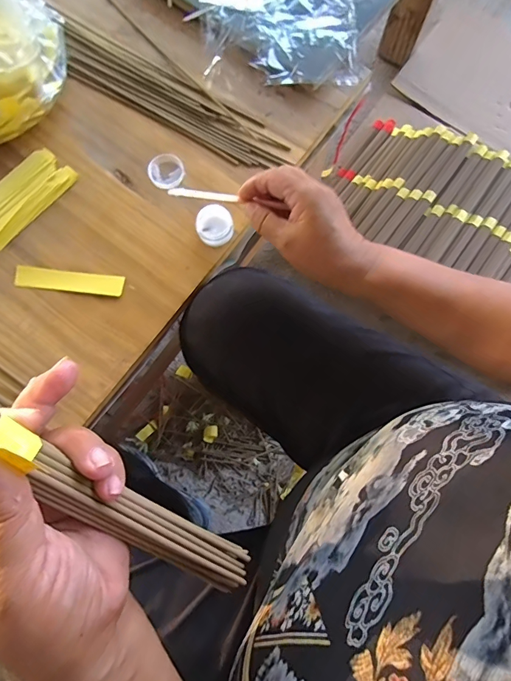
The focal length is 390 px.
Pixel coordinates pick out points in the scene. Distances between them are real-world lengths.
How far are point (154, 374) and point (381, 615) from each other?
698 mm

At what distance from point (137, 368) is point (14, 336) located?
12.6cm

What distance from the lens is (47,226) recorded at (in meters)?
0.423

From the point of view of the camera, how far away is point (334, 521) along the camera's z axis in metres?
0.239

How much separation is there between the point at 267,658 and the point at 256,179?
1.064 ft

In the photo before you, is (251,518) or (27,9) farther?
(251,518)

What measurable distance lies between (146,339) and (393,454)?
25.9 cm

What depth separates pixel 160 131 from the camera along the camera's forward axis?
44.3 centimetres

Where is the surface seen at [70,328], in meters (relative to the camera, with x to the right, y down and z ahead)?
(-0.187, -0.012, 0.399)

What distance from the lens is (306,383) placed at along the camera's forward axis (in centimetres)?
39.2

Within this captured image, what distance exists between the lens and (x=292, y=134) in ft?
1.437

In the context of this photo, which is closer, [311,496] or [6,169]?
[311,496]

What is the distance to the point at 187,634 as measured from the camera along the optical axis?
1.172 feet

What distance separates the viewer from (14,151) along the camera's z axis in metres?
0.440

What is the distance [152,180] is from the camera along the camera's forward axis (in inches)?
16.85

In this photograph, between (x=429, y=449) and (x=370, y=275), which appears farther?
(x=370, y=275)

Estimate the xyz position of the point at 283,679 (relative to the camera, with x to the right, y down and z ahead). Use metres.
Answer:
(0.014, 0.166, 0.194)

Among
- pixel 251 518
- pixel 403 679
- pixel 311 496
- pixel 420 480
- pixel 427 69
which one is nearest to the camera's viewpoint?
pixel 403 679

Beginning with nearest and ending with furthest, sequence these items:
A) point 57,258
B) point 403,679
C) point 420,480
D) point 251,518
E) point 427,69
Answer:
point 403,679
point 420,480
point 57,258
point 251,518
point 427,69

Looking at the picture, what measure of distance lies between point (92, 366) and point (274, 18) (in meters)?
0.426

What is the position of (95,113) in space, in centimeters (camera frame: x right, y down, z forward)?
(-18.3, -26.0, 45.1)

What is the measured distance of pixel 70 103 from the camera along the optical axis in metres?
0.452

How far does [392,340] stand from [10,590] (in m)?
0.368
